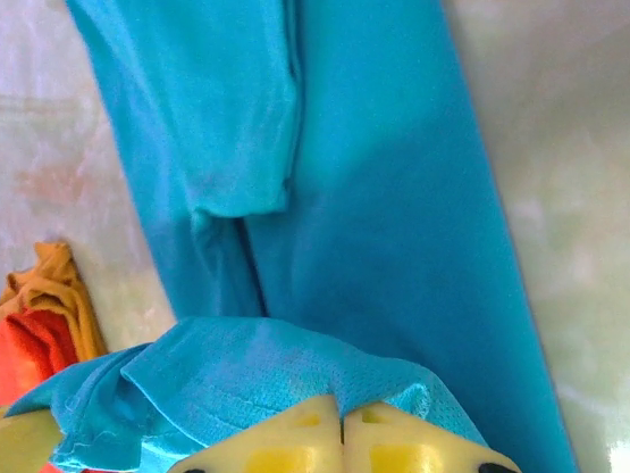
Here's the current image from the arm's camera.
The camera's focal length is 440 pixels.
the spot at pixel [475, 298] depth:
153mm
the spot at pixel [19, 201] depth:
451mm
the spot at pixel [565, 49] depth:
124mm
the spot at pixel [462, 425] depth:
109mm
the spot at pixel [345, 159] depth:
174mm
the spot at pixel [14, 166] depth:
442mm
